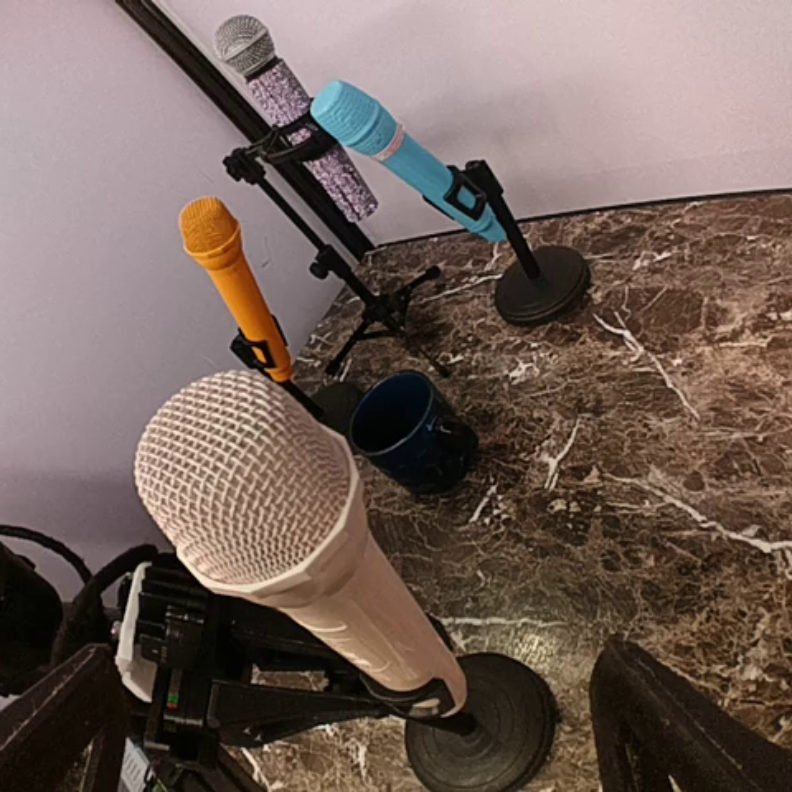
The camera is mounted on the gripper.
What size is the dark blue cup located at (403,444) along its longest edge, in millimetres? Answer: 116 millimetres
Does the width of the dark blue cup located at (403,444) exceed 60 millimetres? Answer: yep
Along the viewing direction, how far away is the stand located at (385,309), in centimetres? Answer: 65.8 centimetres
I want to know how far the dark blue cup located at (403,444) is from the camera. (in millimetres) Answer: 456 millimetres
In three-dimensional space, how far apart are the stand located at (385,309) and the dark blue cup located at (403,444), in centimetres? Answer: 24.6 centimetres
